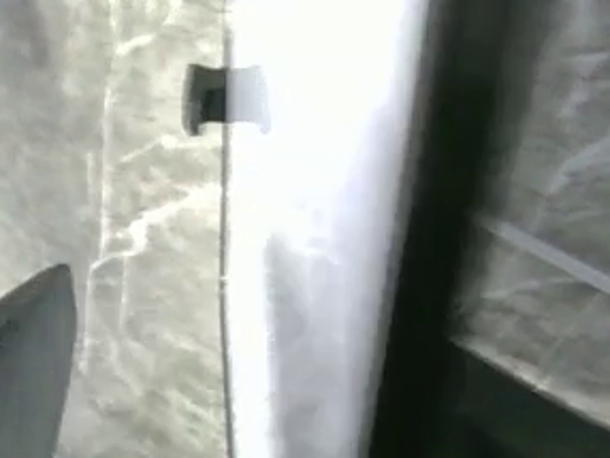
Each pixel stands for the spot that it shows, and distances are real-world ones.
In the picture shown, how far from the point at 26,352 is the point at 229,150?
0.21 metres

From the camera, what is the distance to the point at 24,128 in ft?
1.46

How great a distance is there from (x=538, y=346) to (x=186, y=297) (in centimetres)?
18.6

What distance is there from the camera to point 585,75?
21.3cm

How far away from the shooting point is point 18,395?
112 mm

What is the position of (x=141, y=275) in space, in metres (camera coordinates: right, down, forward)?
(-0.083, 0.024, 0.420)

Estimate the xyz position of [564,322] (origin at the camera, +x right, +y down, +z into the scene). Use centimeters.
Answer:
(7.4, 2.7, 25.0)

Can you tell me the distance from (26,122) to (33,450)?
352mm

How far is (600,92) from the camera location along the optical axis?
0.21m

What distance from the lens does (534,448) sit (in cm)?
7.4

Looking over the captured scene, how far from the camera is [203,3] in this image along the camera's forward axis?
0.30 metres

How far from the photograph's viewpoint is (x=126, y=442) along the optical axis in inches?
20.65

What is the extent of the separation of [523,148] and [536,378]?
7.6cm

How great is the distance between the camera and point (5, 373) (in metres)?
0.11

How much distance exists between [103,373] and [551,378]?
316mm

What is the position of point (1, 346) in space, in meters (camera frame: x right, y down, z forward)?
(-0.038, 0.015, 0.104)

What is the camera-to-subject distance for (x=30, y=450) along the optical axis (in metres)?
0.12
